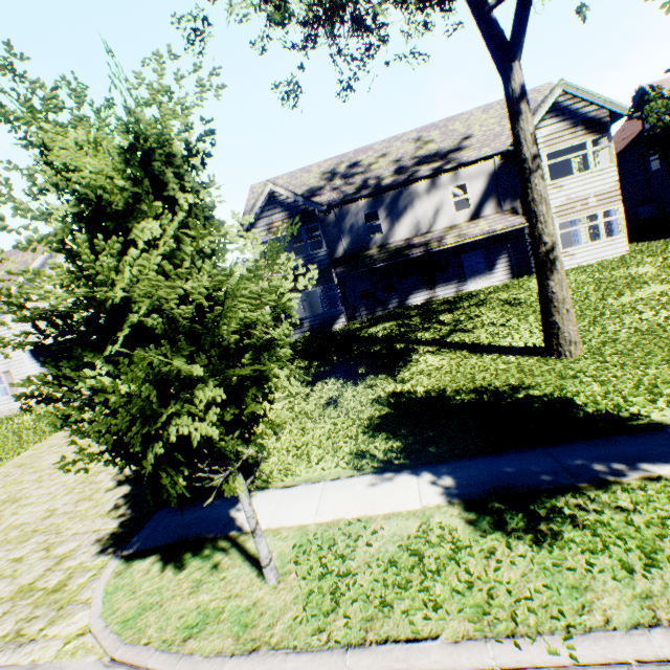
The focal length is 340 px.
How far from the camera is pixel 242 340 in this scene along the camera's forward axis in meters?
5.02

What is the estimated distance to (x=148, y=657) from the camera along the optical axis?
3.88 metres

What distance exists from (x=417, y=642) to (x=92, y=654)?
4.09 m

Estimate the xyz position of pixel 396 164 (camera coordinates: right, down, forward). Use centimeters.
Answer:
(375, -1042, 2052)

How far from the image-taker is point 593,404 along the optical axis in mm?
6559

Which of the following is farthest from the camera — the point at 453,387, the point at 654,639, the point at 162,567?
the point at 453,387

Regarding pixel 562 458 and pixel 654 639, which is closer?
pixel 654 639

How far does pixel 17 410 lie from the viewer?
21.2 metres

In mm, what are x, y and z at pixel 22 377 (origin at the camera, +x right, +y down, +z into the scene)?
(-19531, 2650, 20938)

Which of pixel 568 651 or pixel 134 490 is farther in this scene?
pixel 134 490

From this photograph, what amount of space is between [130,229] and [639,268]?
18.4 meters

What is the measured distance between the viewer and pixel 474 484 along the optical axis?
534 cm

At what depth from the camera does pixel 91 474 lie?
1000 cm

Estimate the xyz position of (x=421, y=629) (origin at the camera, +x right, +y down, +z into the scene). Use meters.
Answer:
(0.88, 2.99, 3.40)

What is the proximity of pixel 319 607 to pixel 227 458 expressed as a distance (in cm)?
204

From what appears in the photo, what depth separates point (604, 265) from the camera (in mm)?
16219

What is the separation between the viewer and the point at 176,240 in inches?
141

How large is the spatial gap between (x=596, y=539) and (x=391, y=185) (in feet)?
61.1

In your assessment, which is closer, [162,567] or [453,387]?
[162,567]

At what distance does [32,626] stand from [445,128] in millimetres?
27115

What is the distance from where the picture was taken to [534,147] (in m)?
8.30

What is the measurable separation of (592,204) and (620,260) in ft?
10.4

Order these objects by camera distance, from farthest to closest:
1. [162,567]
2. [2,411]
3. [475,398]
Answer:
[2,411]
[475,398]
[162,567]
